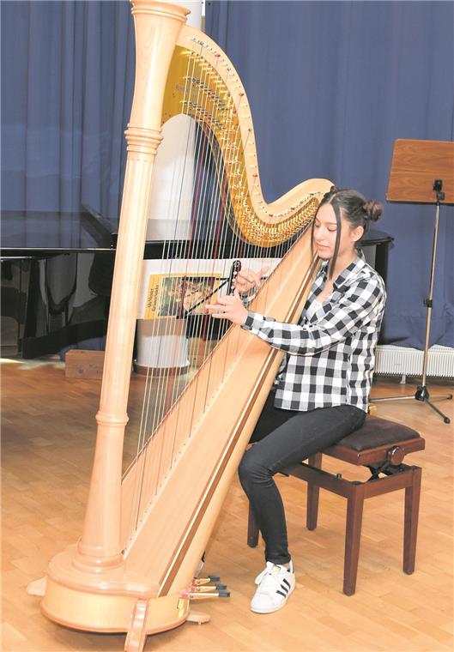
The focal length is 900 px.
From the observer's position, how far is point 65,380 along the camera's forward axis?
183 inches

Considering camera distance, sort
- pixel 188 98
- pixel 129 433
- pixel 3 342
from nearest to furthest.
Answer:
pixel 188 98 < pixel 3 342 < pixel 129 433

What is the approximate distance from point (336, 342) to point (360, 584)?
70cm

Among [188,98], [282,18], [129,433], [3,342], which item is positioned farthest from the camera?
[282,18]

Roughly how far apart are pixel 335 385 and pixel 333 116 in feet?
9.39

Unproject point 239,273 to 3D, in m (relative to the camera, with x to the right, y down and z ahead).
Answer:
(0.04, -0.16, 2.72)

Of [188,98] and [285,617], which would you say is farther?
[285,617]

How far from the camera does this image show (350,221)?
2545 millimetres

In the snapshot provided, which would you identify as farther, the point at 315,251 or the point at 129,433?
the point at 129,433

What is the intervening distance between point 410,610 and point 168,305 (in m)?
1.24

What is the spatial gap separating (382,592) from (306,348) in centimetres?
73

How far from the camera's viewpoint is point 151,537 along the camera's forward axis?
83.0 inches

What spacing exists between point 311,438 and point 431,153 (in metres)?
2.19

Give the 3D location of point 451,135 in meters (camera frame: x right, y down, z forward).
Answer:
(1.23, -1.04, 4.93)

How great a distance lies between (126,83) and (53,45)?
445 millimetres

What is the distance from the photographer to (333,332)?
243cm

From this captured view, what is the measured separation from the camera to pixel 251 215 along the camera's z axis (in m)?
2.53

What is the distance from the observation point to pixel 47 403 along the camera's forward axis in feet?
13.8

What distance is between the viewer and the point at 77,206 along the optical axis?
509 centimetres

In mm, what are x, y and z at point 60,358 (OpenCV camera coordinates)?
(-938, 181, 5090)

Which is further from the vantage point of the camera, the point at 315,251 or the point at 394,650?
the point at 315,251

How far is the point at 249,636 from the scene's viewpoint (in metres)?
2.22

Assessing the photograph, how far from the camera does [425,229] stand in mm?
5027
